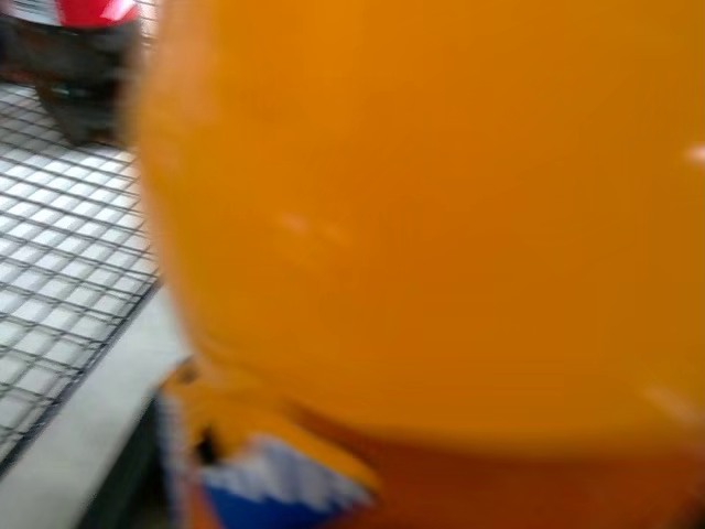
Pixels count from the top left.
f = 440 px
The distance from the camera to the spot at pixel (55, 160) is 0.248 m.
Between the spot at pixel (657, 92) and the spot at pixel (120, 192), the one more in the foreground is the spot at pixel (657, 92).
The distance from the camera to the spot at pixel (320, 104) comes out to 0.123 m.
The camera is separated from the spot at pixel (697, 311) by 0.112 m.
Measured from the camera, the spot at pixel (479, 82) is 0.115 m away.
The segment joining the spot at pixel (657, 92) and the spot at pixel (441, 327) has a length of 0.098 m.
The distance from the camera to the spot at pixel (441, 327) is 0.096 m.
